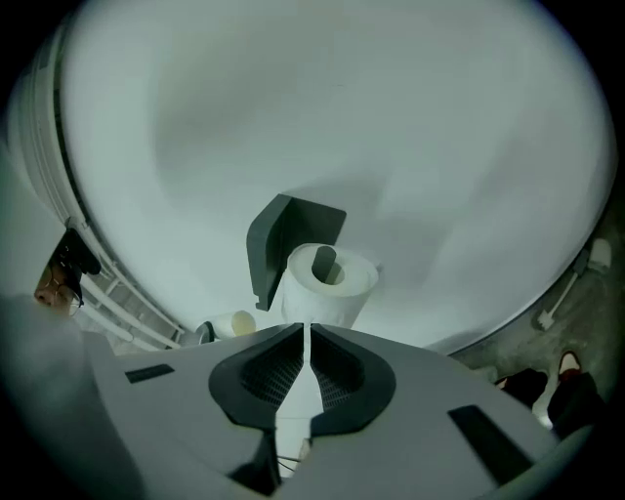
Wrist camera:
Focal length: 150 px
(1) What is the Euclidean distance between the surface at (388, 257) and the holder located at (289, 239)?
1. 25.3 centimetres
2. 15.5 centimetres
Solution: 2
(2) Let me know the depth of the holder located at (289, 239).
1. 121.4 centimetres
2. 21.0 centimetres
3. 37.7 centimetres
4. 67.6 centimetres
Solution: 2
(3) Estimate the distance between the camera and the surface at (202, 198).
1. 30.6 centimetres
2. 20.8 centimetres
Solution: 2
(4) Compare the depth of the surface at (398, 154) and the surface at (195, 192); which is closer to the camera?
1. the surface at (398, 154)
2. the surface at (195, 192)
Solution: 1
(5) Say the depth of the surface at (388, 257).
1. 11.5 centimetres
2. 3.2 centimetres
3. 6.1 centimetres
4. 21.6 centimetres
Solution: 4
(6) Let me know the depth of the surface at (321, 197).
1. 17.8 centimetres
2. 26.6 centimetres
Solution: 1
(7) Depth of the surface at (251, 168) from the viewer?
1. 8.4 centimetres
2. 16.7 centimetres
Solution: 2
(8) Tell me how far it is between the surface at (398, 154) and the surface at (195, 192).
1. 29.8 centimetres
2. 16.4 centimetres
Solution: 1
